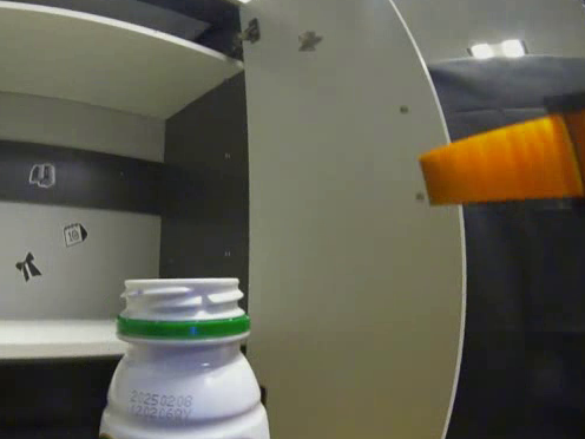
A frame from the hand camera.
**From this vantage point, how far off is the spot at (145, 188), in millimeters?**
662 mm

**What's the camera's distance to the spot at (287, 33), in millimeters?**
477 mm

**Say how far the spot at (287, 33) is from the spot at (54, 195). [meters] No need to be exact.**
0.46 m

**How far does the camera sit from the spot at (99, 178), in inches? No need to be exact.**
23 in

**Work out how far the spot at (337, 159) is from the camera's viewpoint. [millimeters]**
392 mm

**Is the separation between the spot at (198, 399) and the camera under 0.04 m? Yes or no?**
no

